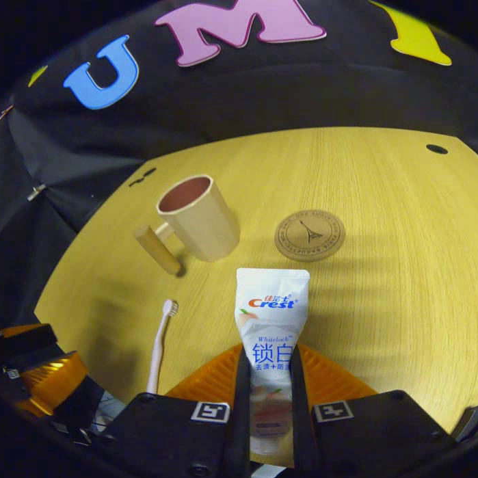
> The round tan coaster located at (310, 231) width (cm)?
approximately 8.4 cm
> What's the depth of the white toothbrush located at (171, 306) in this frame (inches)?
approximately 9.1 in
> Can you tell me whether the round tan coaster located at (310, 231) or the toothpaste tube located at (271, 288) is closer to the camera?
the toothpaste tube
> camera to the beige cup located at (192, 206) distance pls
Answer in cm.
approximately 20.5 cm
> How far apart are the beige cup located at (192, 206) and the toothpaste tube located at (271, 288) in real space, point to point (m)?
approximately 0.126 m
